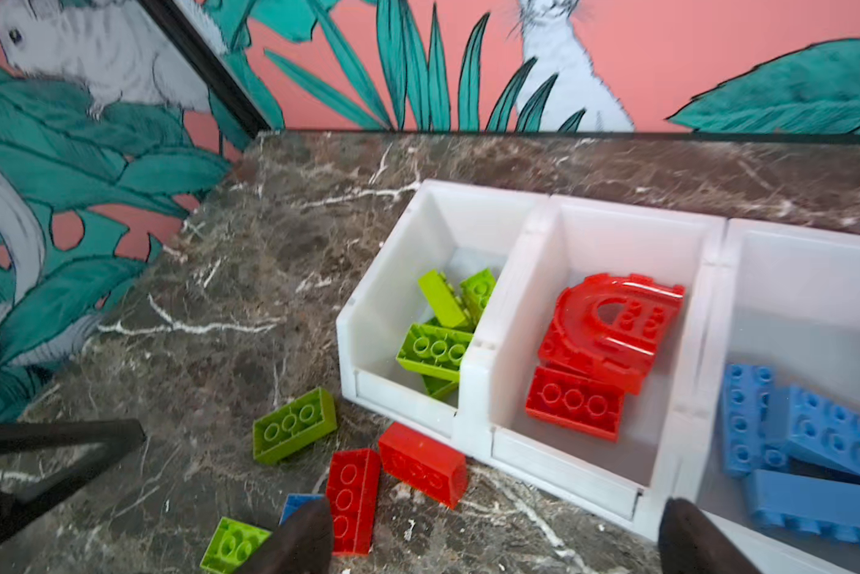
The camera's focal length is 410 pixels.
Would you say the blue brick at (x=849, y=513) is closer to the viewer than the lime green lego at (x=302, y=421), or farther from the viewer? closer
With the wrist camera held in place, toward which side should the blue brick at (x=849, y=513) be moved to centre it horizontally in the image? left
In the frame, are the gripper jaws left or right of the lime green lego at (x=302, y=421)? right
